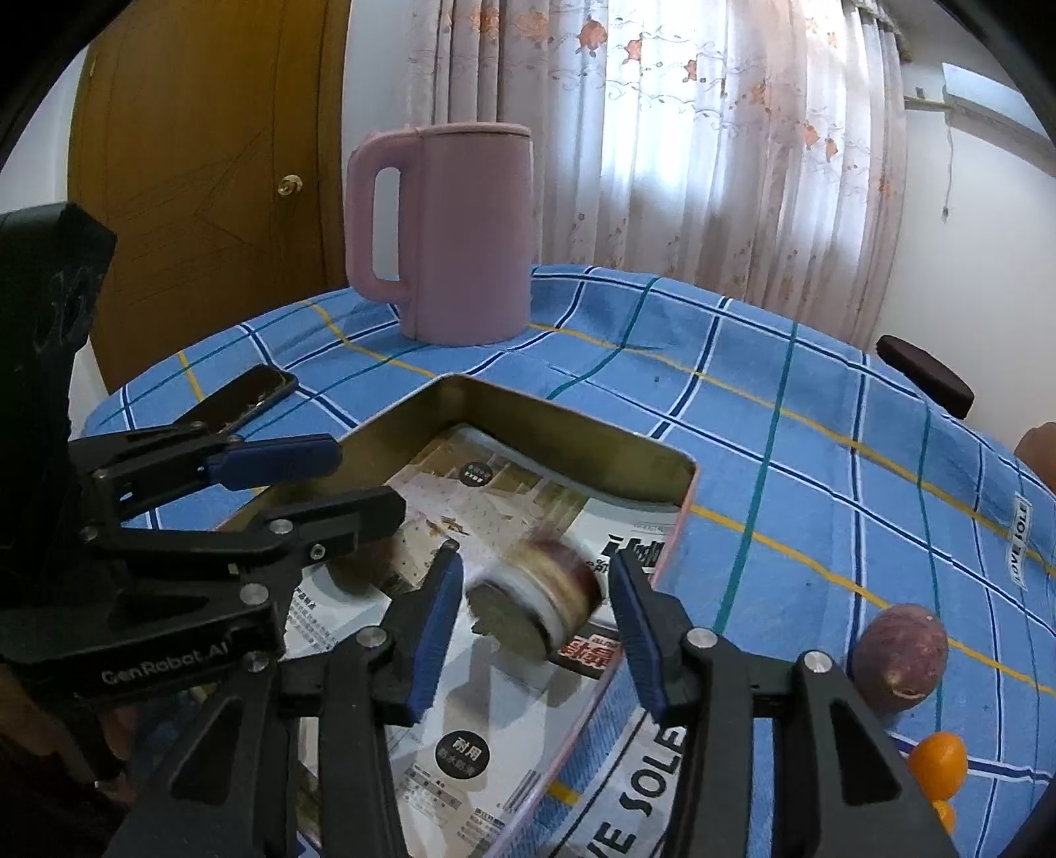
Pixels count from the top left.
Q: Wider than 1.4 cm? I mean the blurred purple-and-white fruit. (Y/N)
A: Y
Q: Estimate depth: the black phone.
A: about 27.8 cm
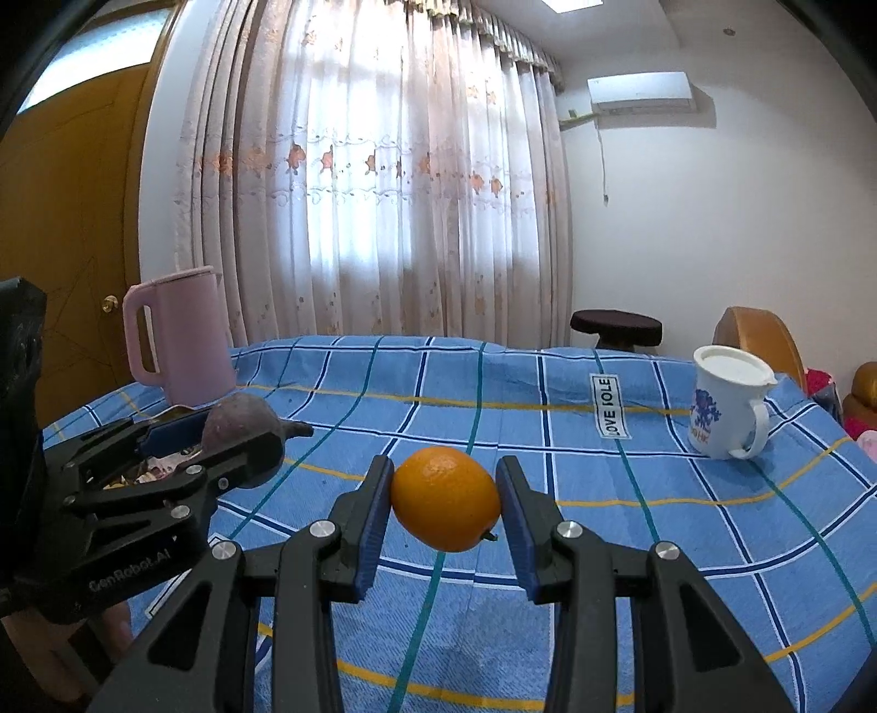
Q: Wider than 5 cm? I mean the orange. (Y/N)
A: N
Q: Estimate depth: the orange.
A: about 10.1 cm
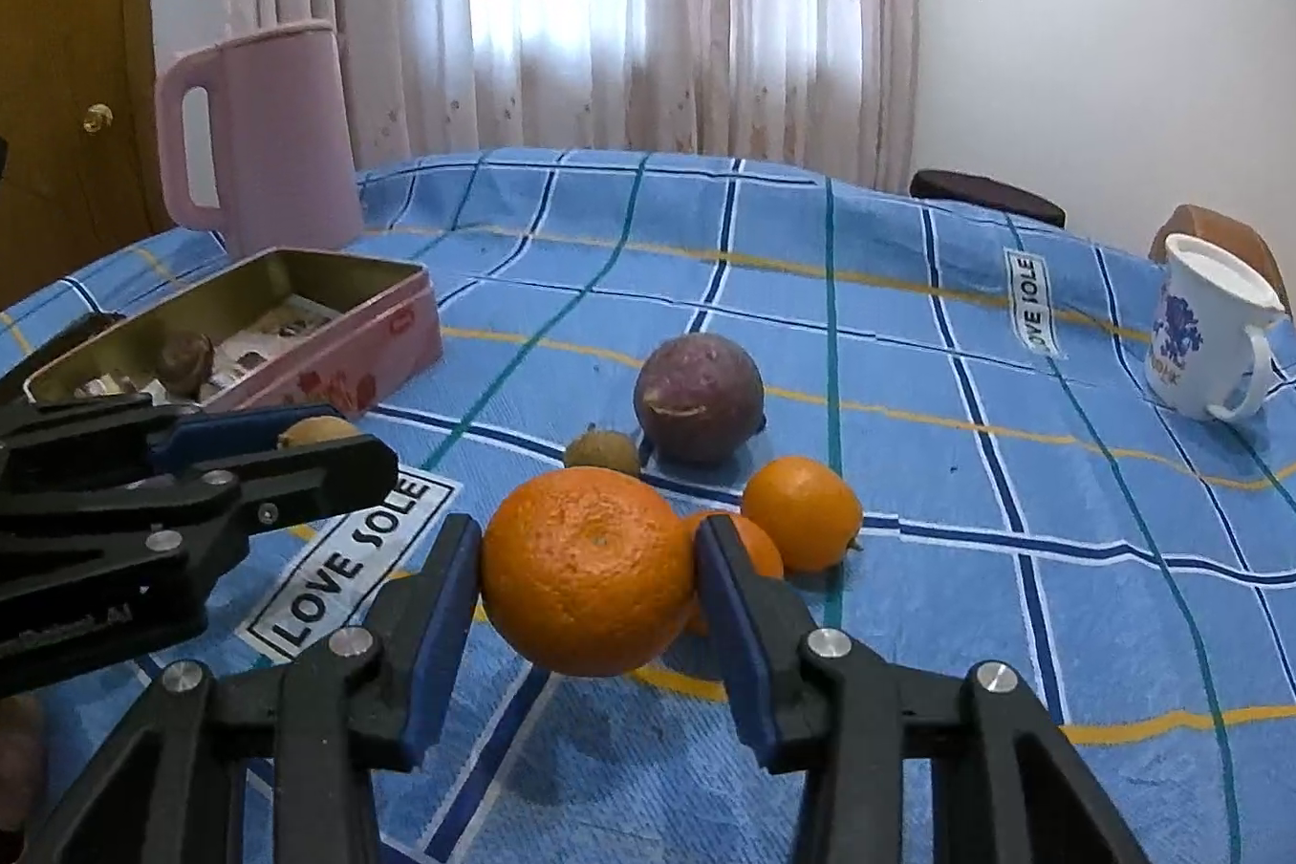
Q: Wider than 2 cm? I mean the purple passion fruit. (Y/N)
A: Y
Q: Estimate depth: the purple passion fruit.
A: about 20.3 cm
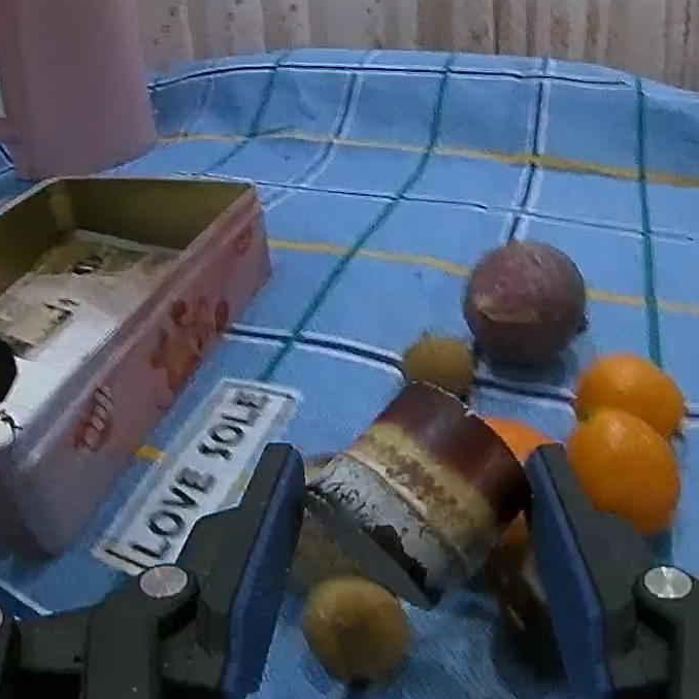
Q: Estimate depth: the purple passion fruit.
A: about 23.3 cm
